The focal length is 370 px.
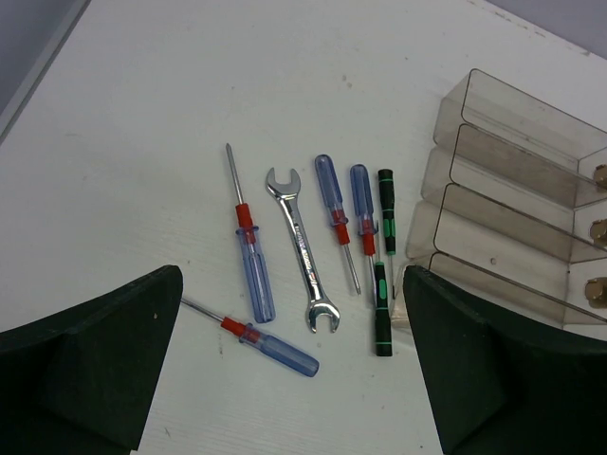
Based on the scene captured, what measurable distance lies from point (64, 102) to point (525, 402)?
44.7cm

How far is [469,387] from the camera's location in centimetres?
9.2

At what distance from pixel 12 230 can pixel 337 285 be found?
1.017ft

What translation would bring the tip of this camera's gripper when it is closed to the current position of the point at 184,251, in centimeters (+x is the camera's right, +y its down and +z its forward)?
(-11.3, 0.2, 21.3)

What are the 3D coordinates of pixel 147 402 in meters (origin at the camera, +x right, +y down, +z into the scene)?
(-0.052, 0.055, 0.119)

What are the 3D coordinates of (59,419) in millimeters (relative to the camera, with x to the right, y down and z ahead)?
(-52, 39, 77)

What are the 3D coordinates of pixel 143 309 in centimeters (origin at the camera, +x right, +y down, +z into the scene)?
(-5.1, 2.4, 11.6)

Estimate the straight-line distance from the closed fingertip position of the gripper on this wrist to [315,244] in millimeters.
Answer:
247

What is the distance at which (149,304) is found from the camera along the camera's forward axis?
120mm

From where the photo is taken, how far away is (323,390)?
361 millimetres

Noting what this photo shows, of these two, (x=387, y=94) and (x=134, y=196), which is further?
(x=387, y=94)

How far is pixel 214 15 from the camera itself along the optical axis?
43.7cm

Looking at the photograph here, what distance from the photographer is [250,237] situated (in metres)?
0.37

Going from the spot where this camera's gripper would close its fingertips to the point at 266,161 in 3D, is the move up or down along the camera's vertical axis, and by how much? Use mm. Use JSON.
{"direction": "up", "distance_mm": 94}

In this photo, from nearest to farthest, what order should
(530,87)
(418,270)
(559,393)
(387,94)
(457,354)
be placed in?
(559,393)
(457,354)
(418,270)
(387,94)
(530,87)

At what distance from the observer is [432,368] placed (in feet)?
0.39

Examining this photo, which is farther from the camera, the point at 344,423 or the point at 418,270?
the point at 344,423

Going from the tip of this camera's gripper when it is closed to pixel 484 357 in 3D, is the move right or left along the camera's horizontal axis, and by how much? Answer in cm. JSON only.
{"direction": "right", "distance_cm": 4.6}

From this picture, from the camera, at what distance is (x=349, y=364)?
373mm

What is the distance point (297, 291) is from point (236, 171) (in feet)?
0.47

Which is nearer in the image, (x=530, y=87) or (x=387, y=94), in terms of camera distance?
(x=387, y=94)

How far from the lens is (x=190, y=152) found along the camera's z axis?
38.8 centimetres

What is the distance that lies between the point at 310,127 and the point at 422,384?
1.007ft

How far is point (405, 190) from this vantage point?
43.8 centimetres

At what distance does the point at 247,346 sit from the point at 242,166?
186mm

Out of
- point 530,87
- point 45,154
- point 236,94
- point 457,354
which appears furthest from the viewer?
point 530,87

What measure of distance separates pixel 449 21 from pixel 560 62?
0.19 m
